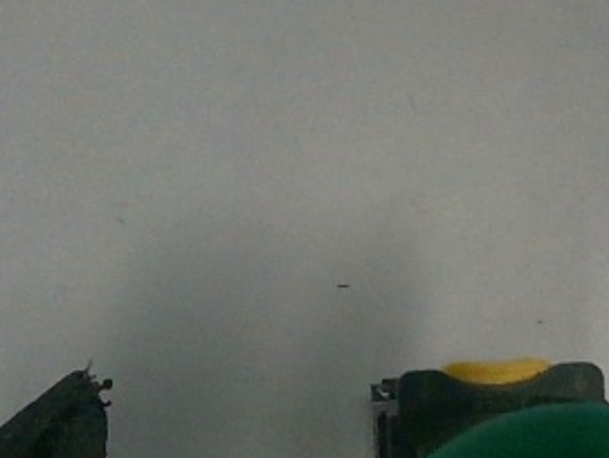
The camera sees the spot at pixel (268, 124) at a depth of 14.8 cm.
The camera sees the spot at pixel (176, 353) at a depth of 14.2 cm.
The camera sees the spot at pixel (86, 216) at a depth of 14.6 cm.
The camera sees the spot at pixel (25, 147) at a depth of 14.7 cm.
